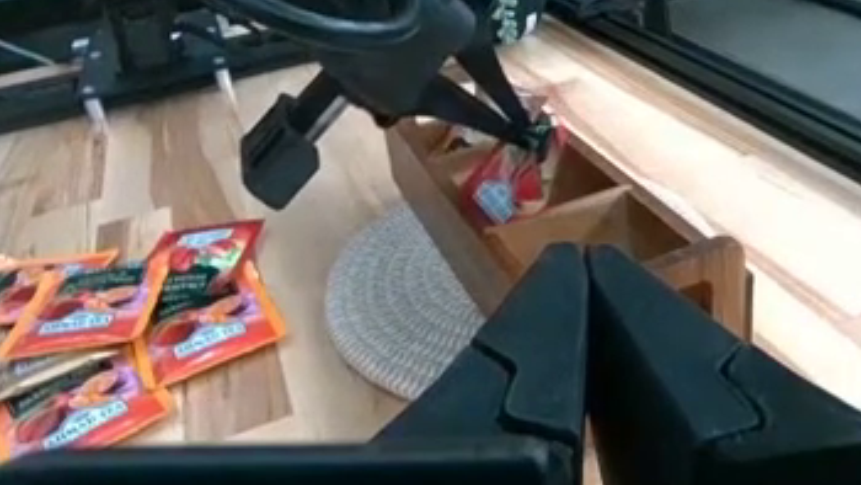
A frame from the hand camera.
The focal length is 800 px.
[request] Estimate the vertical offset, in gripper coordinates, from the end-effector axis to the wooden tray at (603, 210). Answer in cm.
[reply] Down by 9.8cm
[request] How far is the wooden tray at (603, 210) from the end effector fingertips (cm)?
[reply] About 24.5cm
